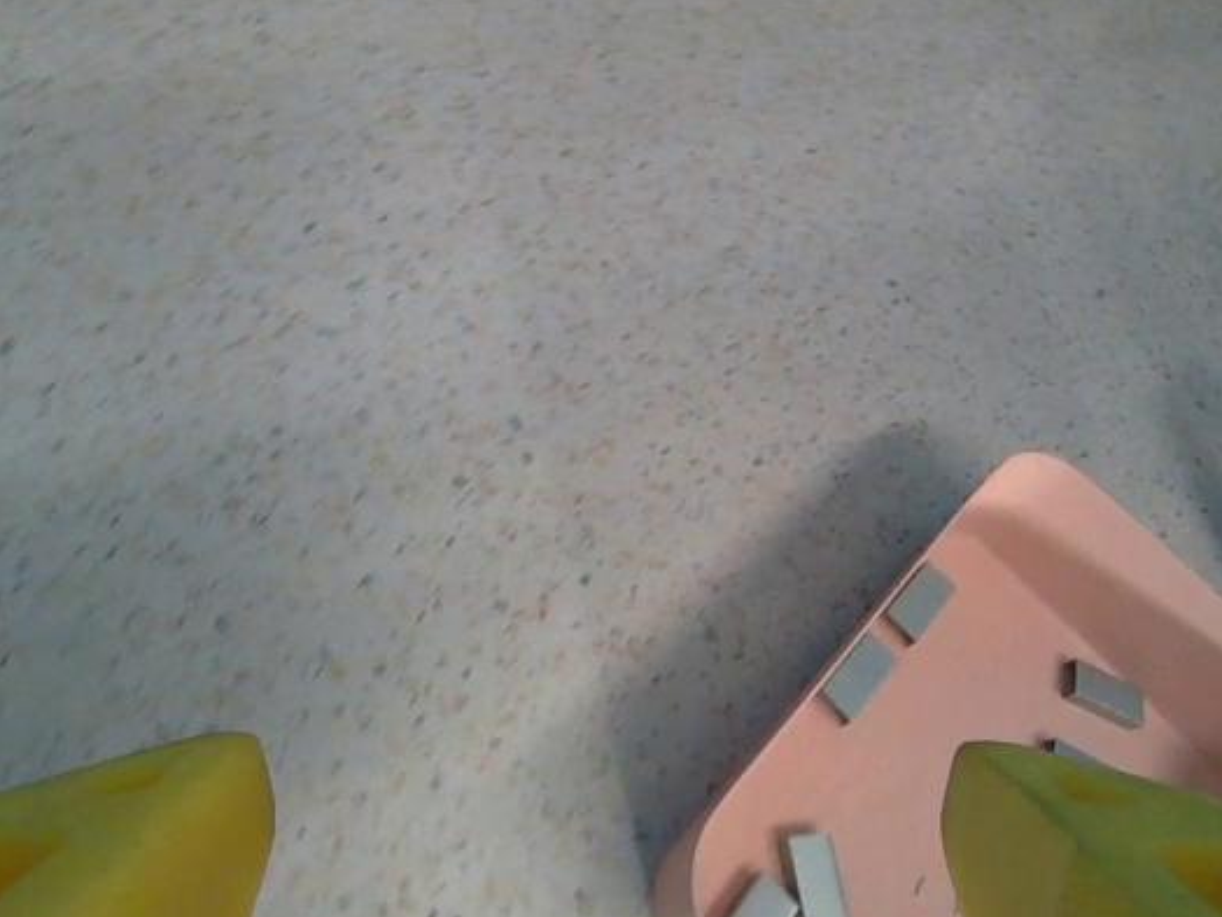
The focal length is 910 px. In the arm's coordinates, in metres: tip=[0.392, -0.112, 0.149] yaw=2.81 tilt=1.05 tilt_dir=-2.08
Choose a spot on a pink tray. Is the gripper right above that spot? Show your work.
Pink tray: at (1062, 579)
Where the gripper would land: (427, 910)
Gap right in the picture ≈ 0.189 m
Gap up in the picture ≈ 0.100 m
Picture right, in the arm's axes = (cos(yaw), sin(yaw)) = (cos(2.81), sin(2.81)) = (-0.946, 0.326)
Picture up, in the arm's axes = (-sin(yaw), cos(yaw)) = (-0.326, -0.946)
Move = gap right × picture right + gap up × picture up = 0.189 × (-0.946, 0.326) + 0.100 × (-0.326, -0.946) = (-0.211, -0.033) m
Goal = tip + move = (0.392, -0.112) + (-0.211, -0.033) = (0.181, -0.145) m
Length of the move = √((-0.211)² + (-0.033)²) = 0.214 m
Lined up (within 0.02 m)? 0.214 ≥ 0.02, so no
